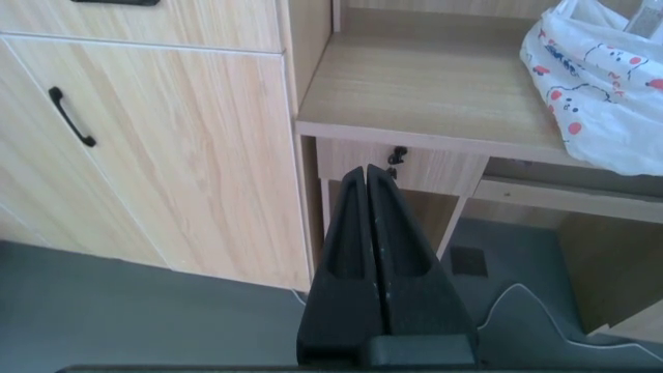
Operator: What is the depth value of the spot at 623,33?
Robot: 49.6 cm.
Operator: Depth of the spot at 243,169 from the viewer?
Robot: 67.0 cm.
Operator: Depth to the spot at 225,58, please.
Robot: 49.9 cm.
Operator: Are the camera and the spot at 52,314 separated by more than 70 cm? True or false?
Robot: True.
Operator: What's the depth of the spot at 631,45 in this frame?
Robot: 48.3 cm.
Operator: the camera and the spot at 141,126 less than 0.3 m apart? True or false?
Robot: False.
